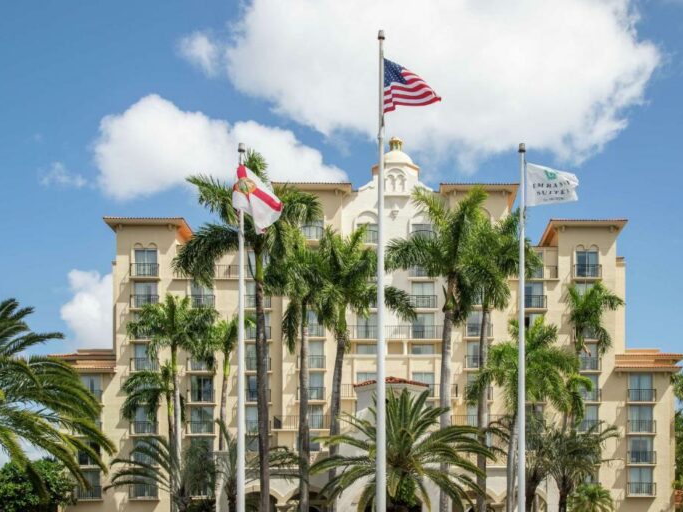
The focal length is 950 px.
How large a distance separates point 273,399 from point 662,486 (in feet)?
90.8

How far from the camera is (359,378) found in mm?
66178

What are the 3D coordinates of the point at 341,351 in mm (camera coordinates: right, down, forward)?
(0, 4637, 46190)

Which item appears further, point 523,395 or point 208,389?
point 208,389

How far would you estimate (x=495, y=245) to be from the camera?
149ft

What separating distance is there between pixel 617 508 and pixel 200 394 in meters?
30.0

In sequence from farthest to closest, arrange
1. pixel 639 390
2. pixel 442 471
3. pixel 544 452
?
pixel 639 390, pixel 544 452, pixel 442 471

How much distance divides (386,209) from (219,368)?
16759mm

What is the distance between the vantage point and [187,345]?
179 feet

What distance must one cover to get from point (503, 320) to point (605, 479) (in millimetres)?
12905

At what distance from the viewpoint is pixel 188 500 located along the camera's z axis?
4770 centimetres

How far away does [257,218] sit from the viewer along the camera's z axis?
102ft

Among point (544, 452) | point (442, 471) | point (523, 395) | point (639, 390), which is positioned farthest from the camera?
point (639, 390)

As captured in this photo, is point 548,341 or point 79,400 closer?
point 79,400

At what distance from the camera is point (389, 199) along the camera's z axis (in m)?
69.4

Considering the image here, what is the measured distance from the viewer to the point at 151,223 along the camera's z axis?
68.7 meters

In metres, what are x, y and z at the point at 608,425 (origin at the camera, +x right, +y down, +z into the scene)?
(18.47, 11.73, 65.63)

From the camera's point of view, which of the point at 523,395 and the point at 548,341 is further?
the point at 548,341

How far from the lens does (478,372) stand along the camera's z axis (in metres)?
45.1

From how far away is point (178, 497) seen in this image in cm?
4693

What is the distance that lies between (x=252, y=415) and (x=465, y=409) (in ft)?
48.8

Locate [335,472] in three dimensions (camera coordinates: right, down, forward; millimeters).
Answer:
(-277, 10001, 43942)

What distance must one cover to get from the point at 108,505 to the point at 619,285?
40.0m
